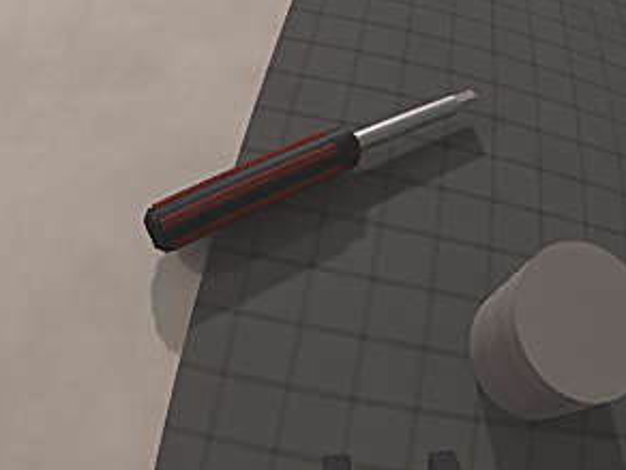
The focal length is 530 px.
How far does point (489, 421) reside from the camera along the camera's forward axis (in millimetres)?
158

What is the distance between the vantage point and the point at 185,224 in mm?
166

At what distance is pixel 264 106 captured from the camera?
20.6 centimetres

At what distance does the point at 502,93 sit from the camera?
0.719 ft

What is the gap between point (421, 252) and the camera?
0.600ft

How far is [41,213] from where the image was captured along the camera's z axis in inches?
7.24

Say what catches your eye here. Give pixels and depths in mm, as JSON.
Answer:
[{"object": "screwdriver", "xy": [279, 177], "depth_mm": 174}, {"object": "cylinder", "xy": [562, 333], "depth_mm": 133}]

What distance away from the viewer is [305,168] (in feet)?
0.580

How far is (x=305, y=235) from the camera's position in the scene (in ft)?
0.600
